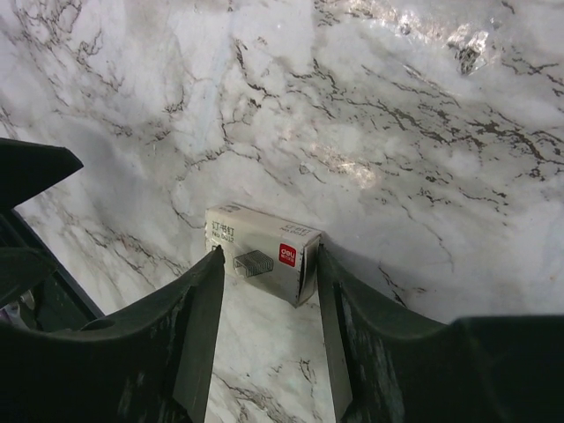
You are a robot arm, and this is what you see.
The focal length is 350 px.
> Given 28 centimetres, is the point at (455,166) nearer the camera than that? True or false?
True
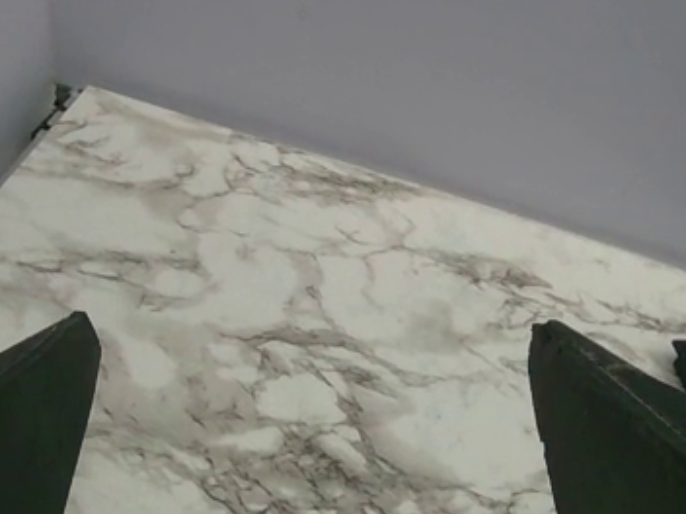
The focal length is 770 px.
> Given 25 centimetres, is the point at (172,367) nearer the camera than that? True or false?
False
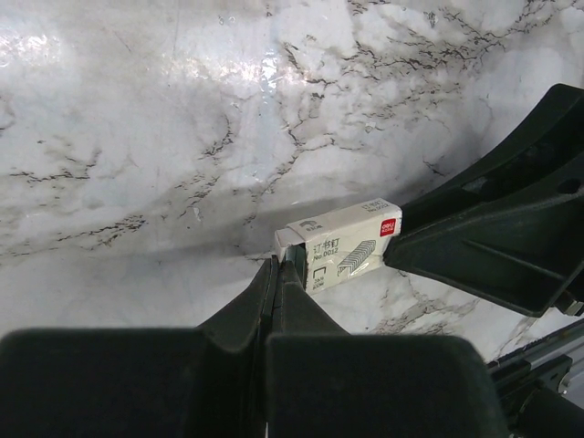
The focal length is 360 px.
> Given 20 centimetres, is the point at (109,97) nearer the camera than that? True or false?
True
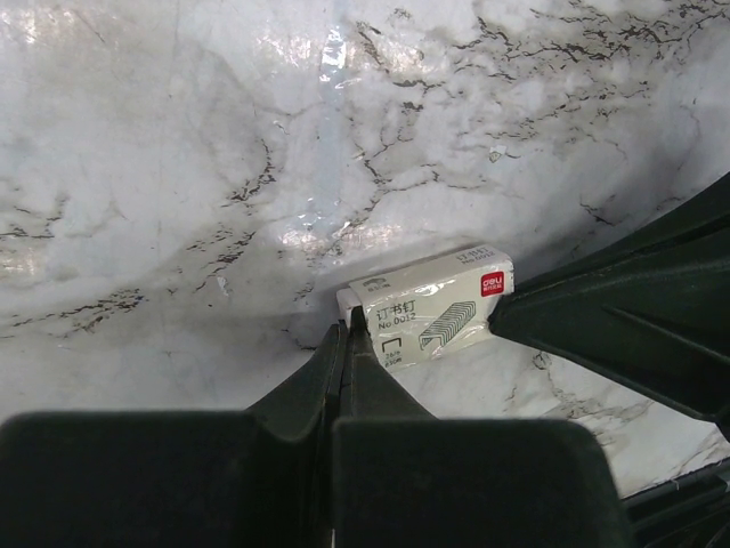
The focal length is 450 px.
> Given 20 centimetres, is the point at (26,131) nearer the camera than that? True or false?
True
